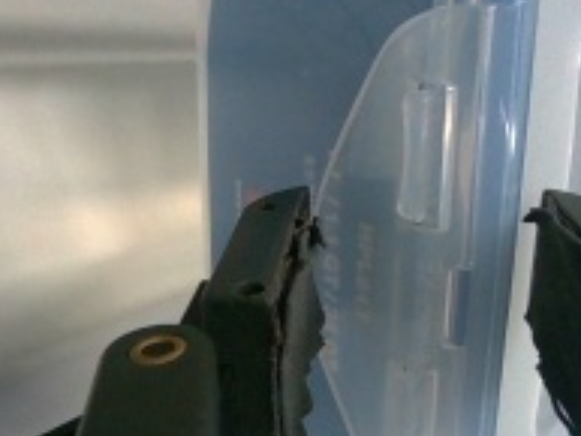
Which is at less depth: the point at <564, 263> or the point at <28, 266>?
the point at <564, 263>
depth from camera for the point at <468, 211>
0.101 m
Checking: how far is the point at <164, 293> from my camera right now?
0.175 m
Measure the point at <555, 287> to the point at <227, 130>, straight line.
0.087 m
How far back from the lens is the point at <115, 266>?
0.171 m
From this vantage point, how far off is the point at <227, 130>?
0.154 m
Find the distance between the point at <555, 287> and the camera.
0.093 m
